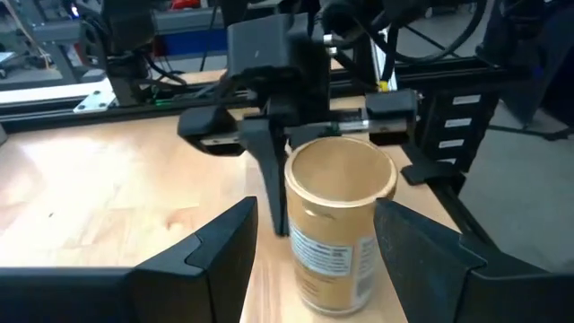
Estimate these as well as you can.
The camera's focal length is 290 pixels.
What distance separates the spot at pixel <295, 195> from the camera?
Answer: about 0.140 metres
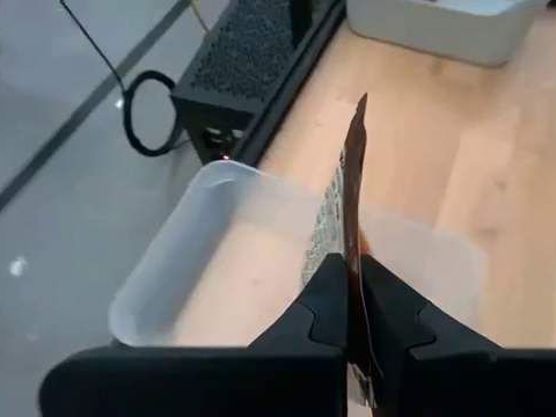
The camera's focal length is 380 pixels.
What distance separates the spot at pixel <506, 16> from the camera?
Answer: about 0.320 metres
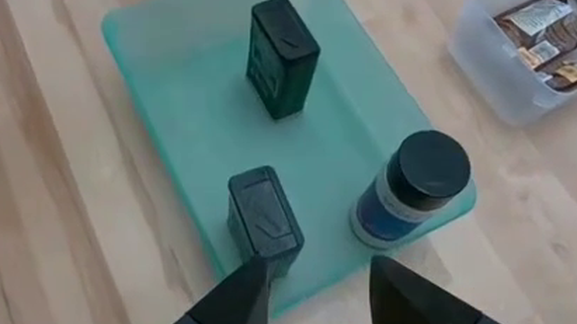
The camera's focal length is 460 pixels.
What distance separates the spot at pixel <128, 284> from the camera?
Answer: about 0.323 metres
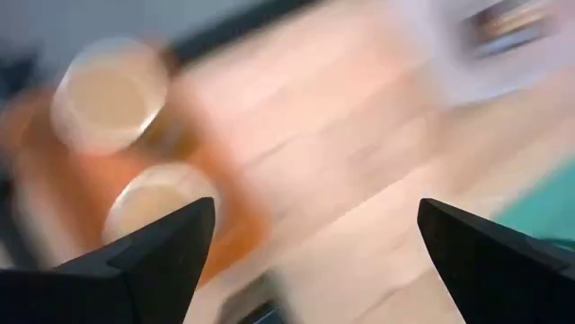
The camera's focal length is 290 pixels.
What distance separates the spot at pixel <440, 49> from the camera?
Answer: about 0.312 metres
